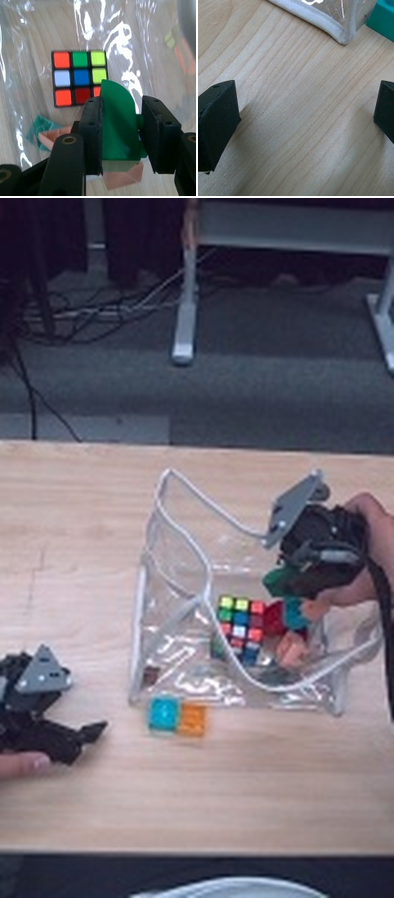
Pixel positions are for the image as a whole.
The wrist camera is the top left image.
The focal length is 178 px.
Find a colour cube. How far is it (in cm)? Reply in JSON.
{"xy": [80, 77], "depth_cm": 17.7}
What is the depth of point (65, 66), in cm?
17.3
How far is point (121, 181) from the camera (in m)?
0.149
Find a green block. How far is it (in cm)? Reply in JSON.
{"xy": [118, 122], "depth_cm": 9.4}
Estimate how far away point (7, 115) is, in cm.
21.0
